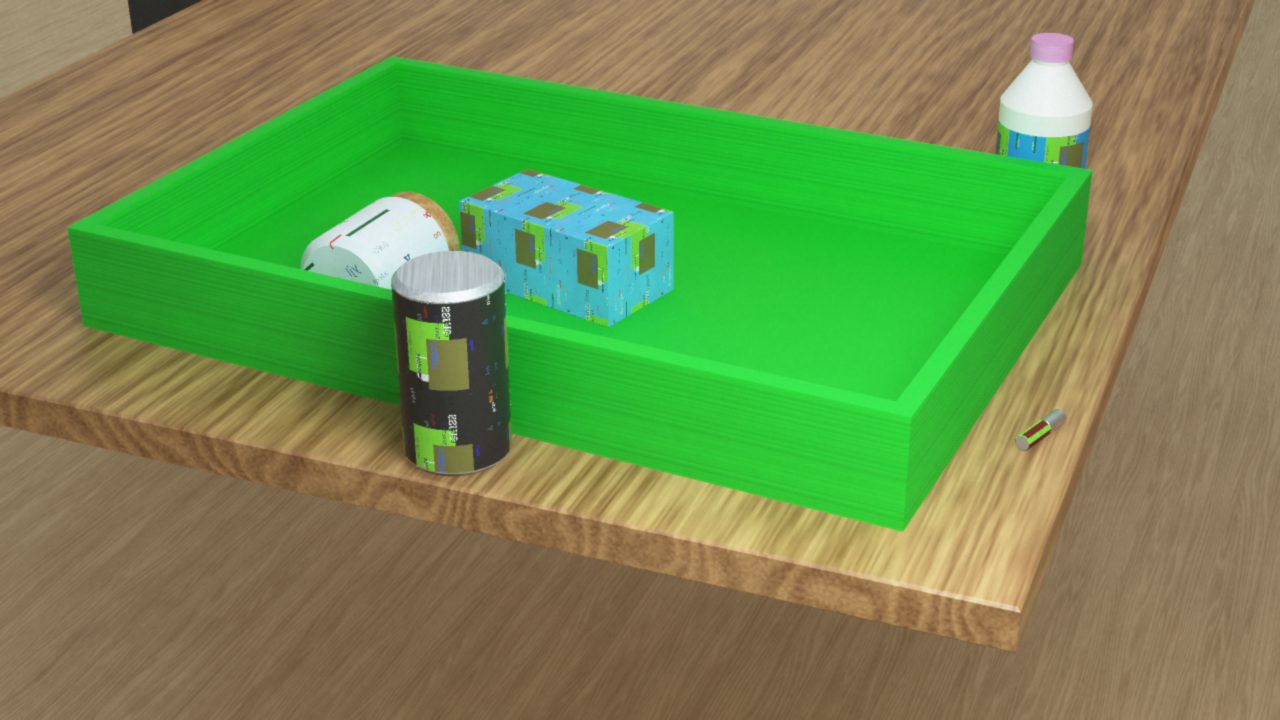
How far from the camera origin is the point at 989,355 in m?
1.151

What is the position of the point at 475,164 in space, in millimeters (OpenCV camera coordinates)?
(-138, -163, 1537)

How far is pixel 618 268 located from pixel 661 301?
60 millimetres

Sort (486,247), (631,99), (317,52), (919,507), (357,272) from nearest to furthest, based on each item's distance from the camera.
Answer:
(919,507), (357,272), (486,247), (631,99), (317,52)

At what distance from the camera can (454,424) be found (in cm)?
108.0

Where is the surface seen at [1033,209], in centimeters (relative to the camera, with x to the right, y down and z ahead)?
(28.8, -11.0, 134.6)

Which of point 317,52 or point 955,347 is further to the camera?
point 317,52

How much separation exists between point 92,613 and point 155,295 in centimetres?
92.9

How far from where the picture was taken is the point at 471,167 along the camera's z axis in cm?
153.1

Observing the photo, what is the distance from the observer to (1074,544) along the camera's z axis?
2.167m

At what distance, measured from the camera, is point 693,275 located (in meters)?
1.342

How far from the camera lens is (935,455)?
107.7 centimetres

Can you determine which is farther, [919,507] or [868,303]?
[868,303]

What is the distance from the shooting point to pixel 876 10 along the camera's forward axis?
1919 millimetres

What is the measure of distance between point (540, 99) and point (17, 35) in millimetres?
2756

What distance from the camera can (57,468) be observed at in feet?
7.661

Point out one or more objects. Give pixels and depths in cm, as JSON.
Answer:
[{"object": "can", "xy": [452, 362], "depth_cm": 106.1}]

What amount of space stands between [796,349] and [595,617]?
34.35 inches
